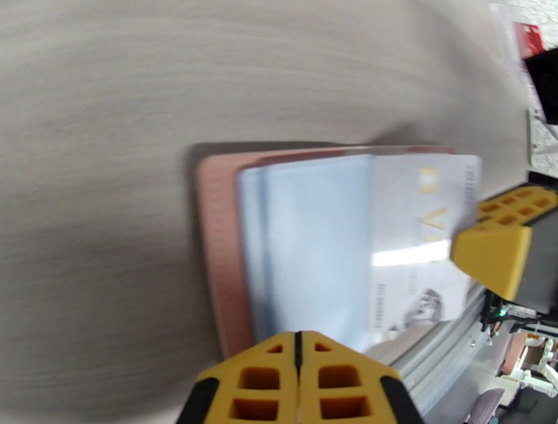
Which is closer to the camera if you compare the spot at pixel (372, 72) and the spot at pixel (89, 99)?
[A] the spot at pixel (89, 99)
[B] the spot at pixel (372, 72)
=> A
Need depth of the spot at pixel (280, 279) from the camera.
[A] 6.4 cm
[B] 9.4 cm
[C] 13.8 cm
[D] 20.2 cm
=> B
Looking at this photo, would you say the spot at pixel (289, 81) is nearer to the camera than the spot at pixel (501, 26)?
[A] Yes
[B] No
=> A
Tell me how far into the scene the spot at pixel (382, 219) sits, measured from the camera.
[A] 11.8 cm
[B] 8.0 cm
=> A
